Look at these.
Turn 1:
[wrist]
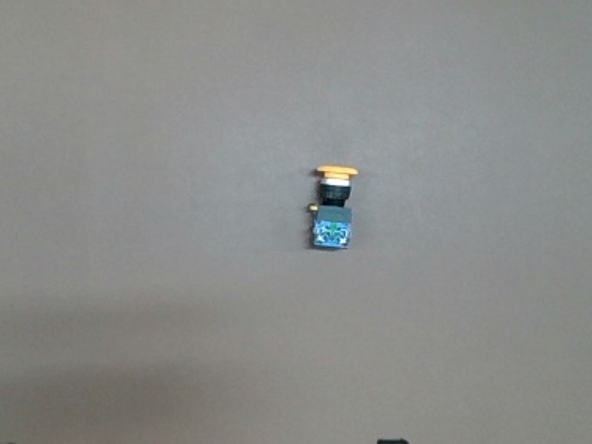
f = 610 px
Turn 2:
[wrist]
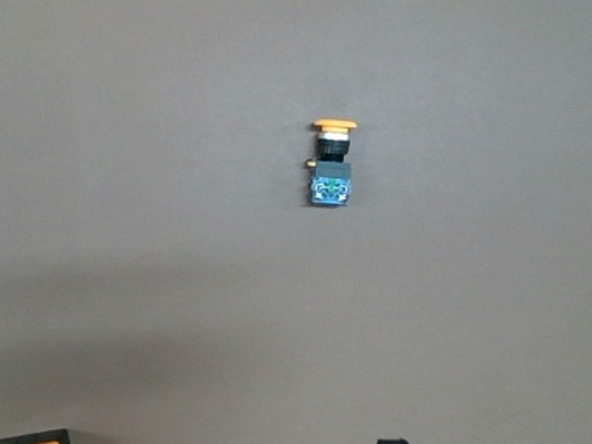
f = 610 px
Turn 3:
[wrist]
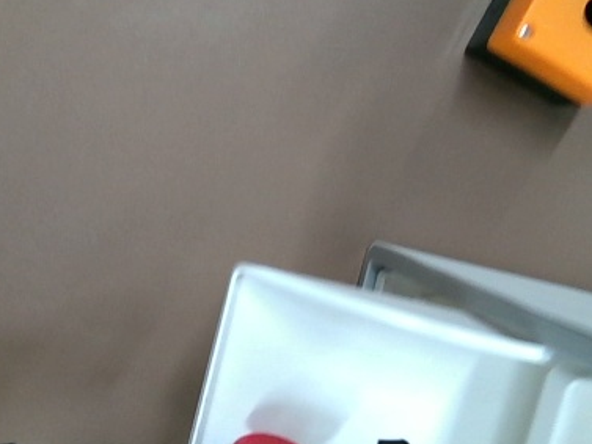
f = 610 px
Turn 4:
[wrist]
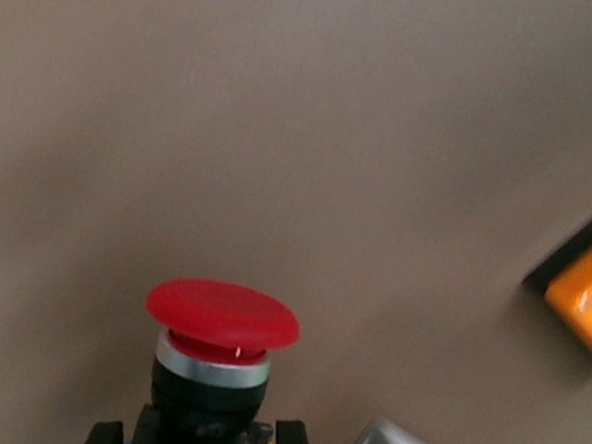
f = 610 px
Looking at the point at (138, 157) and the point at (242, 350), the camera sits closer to the point at (242, 350).
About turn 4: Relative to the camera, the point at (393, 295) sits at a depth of 41.7cm.
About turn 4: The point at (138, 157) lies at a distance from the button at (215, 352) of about 26.8cm.
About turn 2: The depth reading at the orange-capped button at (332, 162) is 55.0cm.
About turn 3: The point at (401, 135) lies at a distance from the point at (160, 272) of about 18.1cm.
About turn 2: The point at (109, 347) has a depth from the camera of 56.9cm.
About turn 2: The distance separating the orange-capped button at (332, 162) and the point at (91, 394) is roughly 31.9cm.
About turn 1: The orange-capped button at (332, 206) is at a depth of 57.4cm.
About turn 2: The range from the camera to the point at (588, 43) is 59.4cm.
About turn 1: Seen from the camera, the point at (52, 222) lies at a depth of 57.4cm.
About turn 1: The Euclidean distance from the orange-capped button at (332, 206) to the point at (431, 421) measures 23.7cm.
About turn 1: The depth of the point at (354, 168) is 60.2cm.
